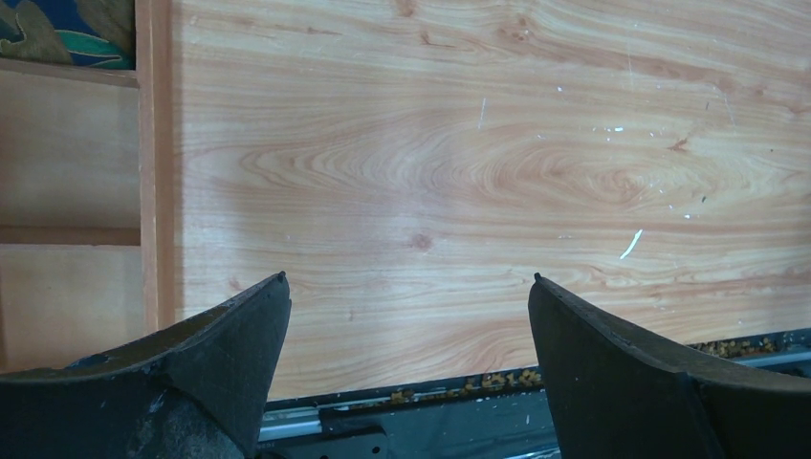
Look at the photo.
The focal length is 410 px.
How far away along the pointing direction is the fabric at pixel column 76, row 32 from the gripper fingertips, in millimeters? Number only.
86
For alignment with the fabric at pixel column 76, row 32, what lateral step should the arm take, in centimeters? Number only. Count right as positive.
-13.5
